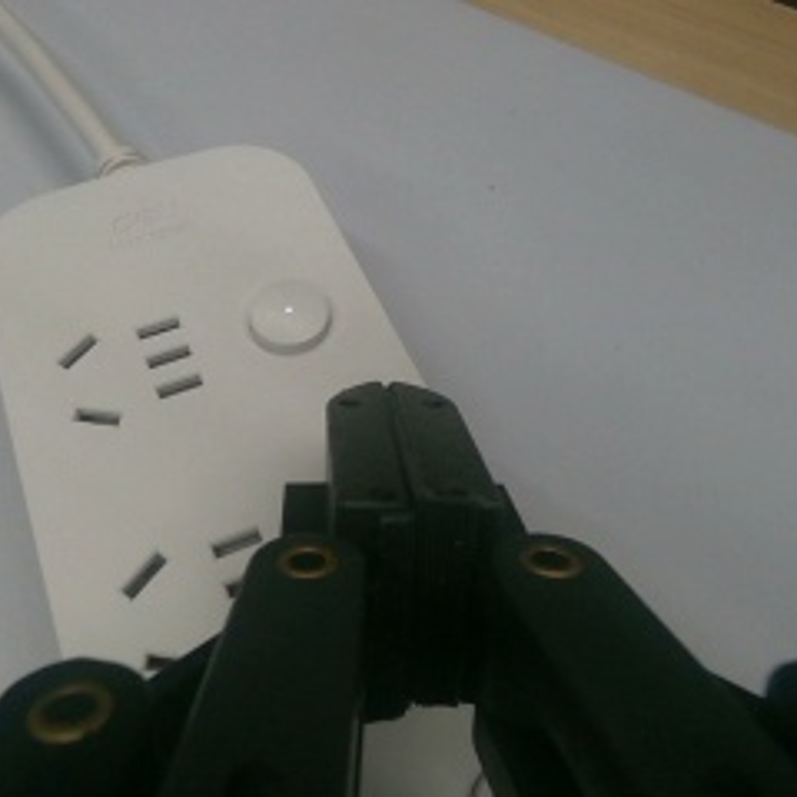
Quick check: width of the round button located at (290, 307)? 14 mm.
